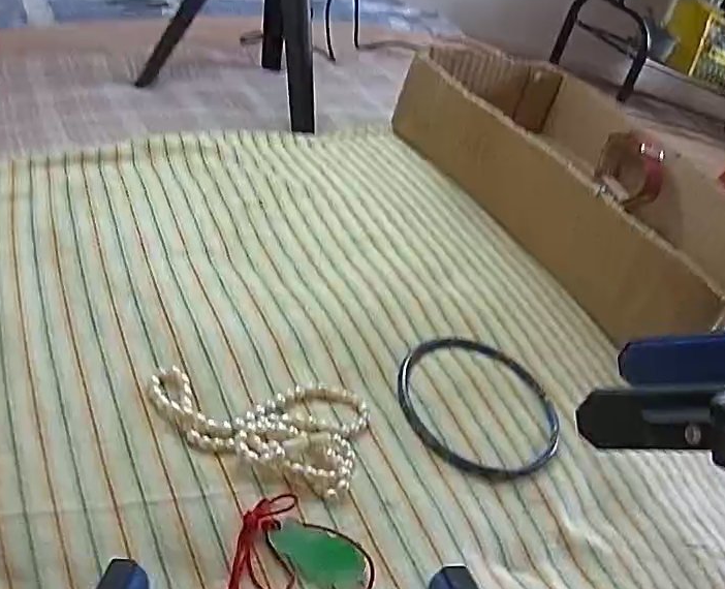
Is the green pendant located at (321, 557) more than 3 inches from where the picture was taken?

yes

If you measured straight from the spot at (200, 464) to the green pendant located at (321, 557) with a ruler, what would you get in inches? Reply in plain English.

It's about 1.9 inches.

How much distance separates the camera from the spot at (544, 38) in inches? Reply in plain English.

Depth: 87.1 inches.

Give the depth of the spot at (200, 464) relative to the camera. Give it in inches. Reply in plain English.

7.6 inches.

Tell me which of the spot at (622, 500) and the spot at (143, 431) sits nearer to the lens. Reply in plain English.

Closer: the spot at (143, 431)

